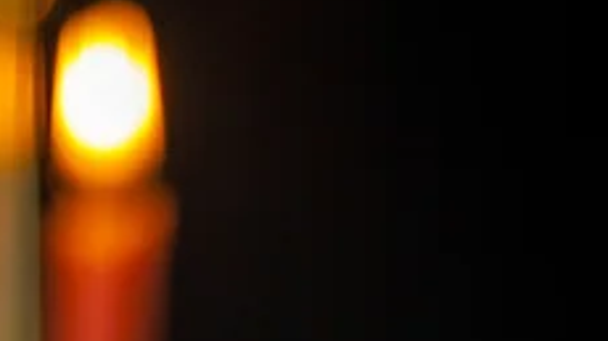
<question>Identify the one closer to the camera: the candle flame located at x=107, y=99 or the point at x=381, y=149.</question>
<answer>candle flame located at x=107, y=99</answer>
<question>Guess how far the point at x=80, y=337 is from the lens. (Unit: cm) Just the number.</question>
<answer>76.4</answer>
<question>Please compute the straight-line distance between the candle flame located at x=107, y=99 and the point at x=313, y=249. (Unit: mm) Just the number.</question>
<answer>251</answer>
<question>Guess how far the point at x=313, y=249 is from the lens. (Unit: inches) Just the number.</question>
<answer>38.8</answer>
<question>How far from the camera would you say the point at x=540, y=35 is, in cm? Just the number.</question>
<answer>94.4</answer>
